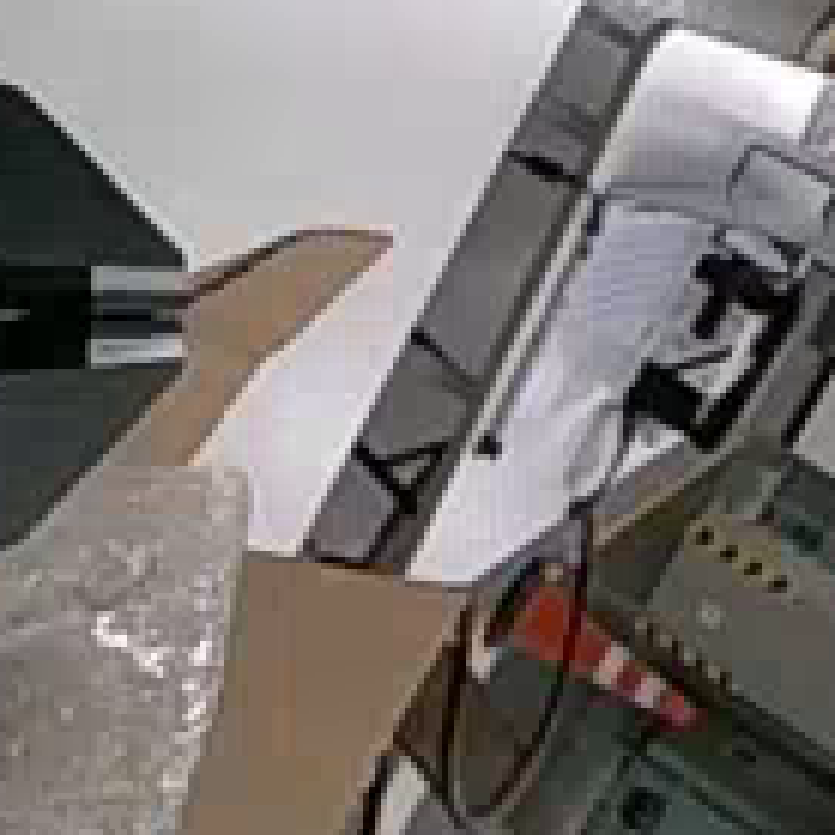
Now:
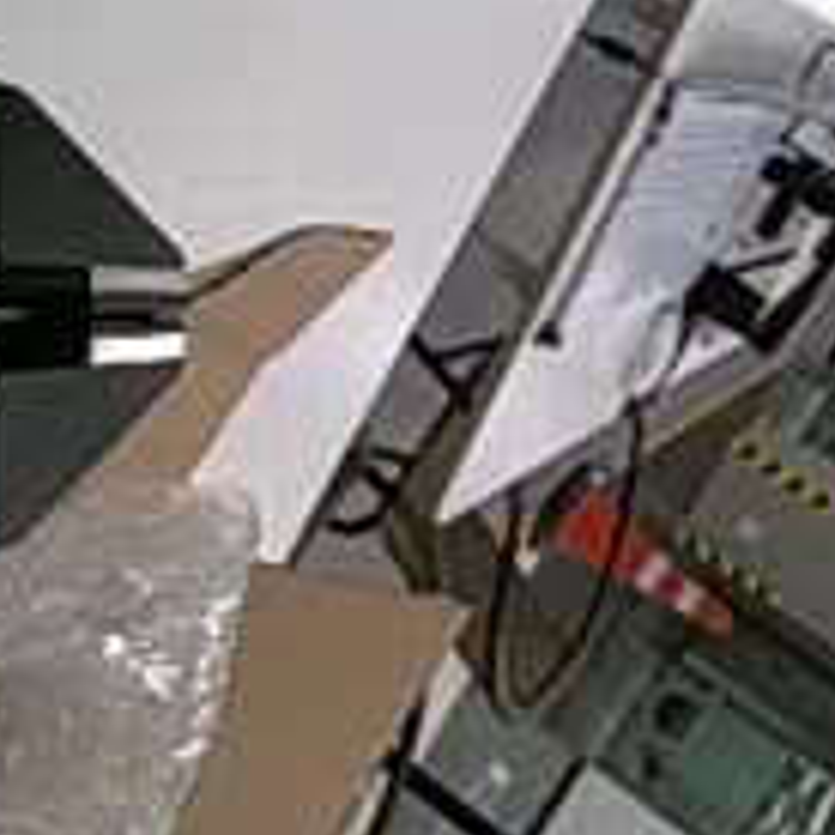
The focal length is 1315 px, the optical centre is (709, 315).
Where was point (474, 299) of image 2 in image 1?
[423, 400]
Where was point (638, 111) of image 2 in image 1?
[568, 225]
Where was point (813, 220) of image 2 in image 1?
[748, 318]
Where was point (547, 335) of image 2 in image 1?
[487, 445]
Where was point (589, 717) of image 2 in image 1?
[554, 816]
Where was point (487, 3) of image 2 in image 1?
[403, 158]
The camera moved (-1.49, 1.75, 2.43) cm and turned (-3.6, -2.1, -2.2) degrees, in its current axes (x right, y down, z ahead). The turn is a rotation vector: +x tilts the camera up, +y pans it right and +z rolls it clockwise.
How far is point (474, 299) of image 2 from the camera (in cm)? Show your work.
Match in image 1: (423, 400)
Lens distortion: small
Without the rotation = (423, 400) rotated by (3.6, 2.1, 2.2) degrees = (472, 307)
Shift in y = 307 − 299 = 8 px, too small to triangulate
Depth by eye ≈ 300.0 cm
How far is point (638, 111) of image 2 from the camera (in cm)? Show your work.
Match in image 1: (568, 225)
Lens distortion: small
Without the rotation = (568, 225) rotated by (3.6, 2.1, 2.2) degrees = (621, 138)
Shift in y = 138 − 111 = 27 px
Pixels from centre = 138 − 315 = -177 px
Depth = (focal length × move down − pixels from centre × move ahead) / shift = (1315 × 1.75 − (-177) × 2.43) / 27 = (2301.25 − (-430.11)) / 27 = 2731.36 / 27 = 101.2 cm
